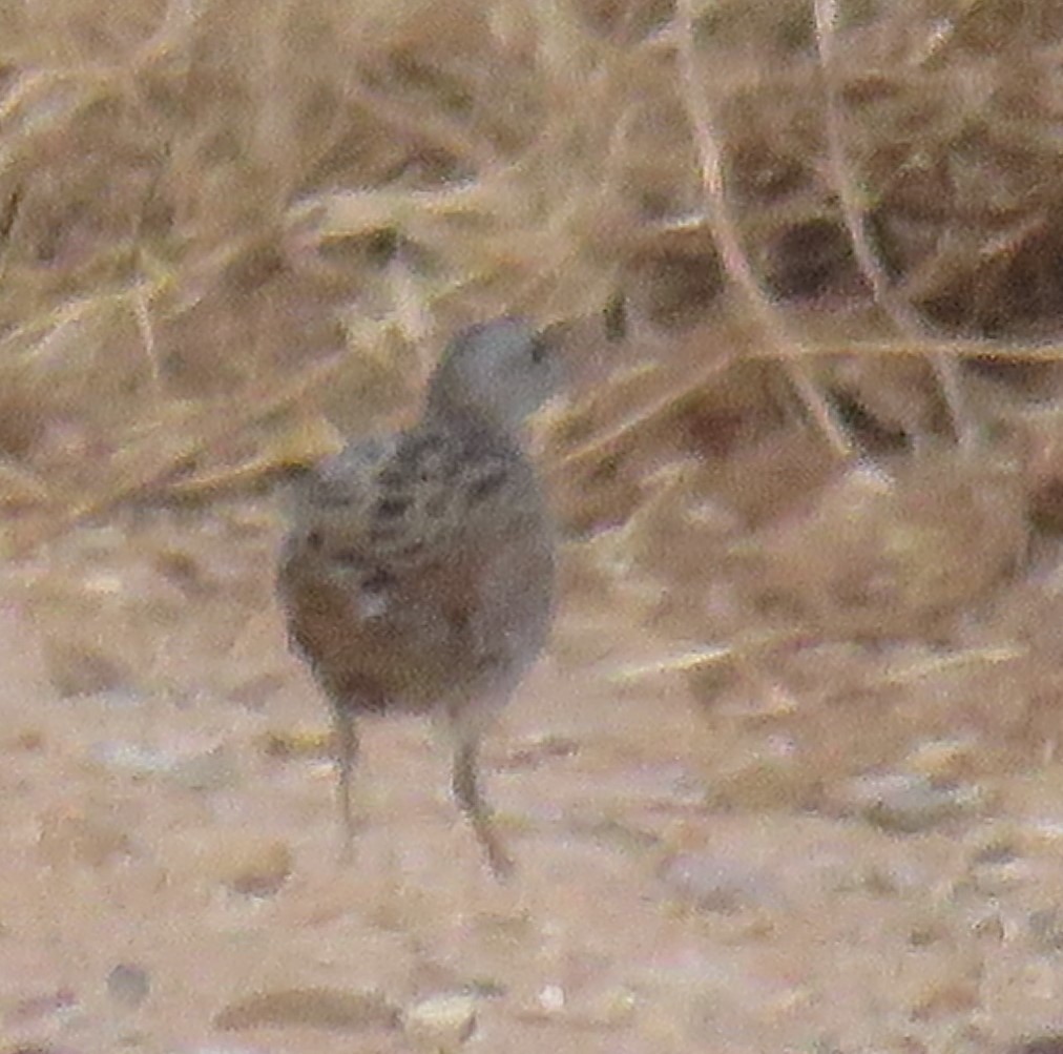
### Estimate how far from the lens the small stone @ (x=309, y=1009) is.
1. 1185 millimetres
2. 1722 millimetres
1.

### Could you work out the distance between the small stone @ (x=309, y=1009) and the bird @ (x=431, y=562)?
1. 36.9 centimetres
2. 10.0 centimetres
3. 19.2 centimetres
3.

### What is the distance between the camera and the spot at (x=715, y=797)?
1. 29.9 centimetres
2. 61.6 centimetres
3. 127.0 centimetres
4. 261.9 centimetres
3.

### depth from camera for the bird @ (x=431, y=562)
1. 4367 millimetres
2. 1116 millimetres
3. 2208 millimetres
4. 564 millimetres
2.

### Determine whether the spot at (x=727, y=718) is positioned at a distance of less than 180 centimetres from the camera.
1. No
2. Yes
2.

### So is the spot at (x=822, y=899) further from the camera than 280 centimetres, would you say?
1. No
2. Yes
1.

